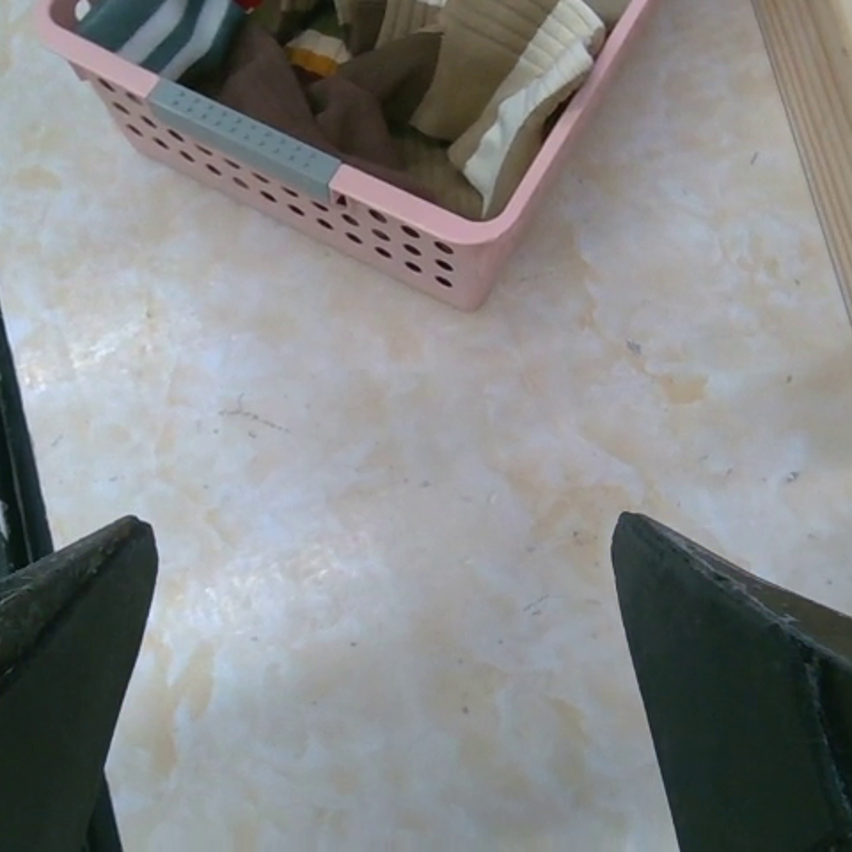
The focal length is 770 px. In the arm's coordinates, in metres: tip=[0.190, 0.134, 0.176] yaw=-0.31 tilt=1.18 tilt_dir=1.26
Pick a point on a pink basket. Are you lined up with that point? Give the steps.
Pink basket: at (290, 173)
Where the gripper would land if it went straight down: (389, 612)
Gap right in the image ≈ -0.035 m
Gap up in the image ≈ 0.148 m
Image right, in the arm's axes = (cos(yaw), sin(yaw)) = (cos(-0.31), sin(-0.31)) = (0.952, -0.305)
Image up, in the arm's axes = (-sin(yaw), cos(yaw)) = (0.305, 0.952)
Move = gap right · image right + gap up · image up = -0.035 · (0.952, -0.305) + 0.148 · (0.305, 0.952) = (0.012, 0.152) m
Target = tip + move = (0.190, 0.134) + (0.012, 0.152) = (0.202, 0.286) m
Length of the move = √(0.012² + 0.152²) = 0.152 m
Lined up (within 0.02 m)? 0.152 ≥ 0.02, so no
